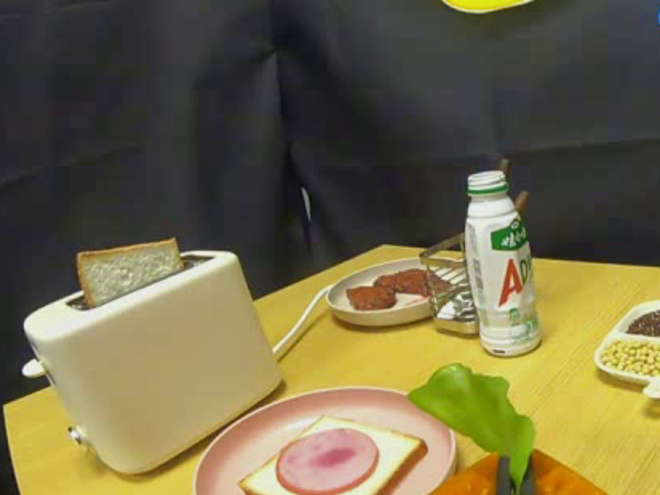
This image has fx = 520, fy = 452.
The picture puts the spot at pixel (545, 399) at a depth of 384 millimeters.
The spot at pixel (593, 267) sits 655 millimeters from the camera.
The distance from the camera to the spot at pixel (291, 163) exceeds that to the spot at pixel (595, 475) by 942 millimeters.
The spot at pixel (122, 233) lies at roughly 1041 millimeters from the camera.
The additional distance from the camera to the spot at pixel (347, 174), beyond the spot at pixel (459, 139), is 229 millimeters.
